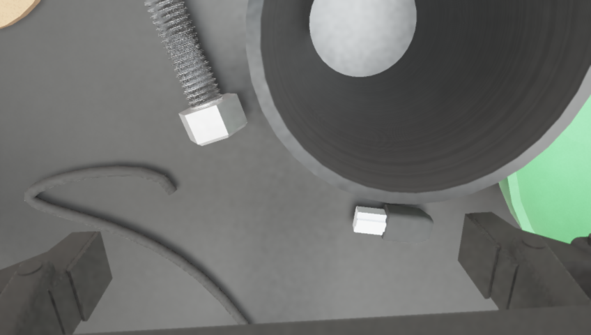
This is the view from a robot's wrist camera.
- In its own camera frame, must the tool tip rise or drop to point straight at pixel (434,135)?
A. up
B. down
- A
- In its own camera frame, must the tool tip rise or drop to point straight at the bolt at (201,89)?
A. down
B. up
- B
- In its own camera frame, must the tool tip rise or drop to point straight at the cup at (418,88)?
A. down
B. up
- B
